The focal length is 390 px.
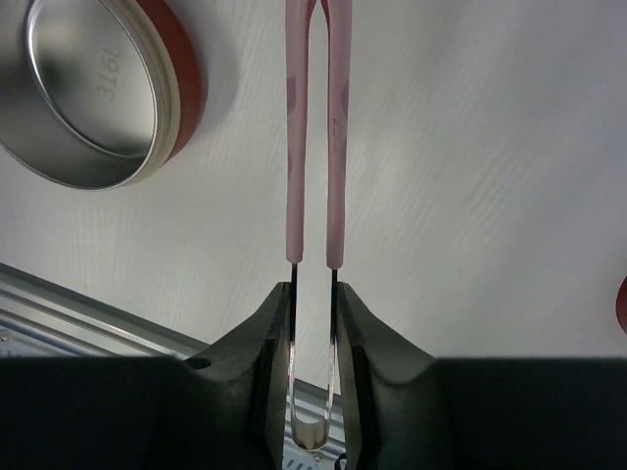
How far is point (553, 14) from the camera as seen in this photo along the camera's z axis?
0.18 m

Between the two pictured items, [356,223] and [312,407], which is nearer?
[356,223]

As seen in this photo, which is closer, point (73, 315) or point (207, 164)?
point (207, 164)

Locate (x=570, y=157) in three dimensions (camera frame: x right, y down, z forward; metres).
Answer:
(0.144, -0.047, 0.216)

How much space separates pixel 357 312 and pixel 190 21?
19.5cm

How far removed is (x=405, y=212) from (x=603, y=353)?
193 millimetres

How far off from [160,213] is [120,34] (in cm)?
11.9

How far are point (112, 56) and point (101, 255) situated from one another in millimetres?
164

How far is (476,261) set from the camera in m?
0.26

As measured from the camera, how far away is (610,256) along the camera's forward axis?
0.24 metres

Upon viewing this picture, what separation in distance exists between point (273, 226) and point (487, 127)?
150mm

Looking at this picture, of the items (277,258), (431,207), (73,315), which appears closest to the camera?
(431,207)

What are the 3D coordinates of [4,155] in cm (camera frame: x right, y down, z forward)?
(-23.1, -6.2, 28.0)

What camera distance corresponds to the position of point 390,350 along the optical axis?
0.08m

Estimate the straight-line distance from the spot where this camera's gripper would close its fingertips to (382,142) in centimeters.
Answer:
11.9

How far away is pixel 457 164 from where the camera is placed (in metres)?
0.23

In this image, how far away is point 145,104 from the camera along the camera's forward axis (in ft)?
0.77

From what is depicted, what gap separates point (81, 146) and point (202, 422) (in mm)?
262

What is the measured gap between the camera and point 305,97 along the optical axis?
11.7 cm

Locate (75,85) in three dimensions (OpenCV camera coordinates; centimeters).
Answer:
(-14.9, -9.4, 23.3)

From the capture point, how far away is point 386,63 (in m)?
0.21

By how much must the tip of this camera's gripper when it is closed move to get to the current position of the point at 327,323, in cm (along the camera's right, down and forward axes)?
(1.0, 5.0, 16.6)

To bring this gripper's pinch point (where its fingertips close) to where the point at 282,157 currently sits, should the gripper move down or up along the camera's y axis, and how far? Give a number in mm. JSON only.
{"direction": "up", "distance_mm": 72}

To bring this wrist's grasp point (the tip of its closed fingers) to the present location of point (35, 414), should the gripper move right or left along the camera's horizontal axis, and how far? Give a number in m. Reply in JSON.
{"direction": "left", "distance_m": 0.021}

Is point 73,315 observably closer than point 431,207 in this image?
No

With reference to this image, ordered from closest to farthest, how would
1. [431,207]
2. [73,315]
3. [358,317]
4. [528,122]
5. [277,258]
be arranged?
1. [358,317]
2. [528,122]
3. [431,207]
4. [277,258]
5. [73,315]

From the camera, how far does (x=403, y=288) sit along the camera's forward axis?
0.28m
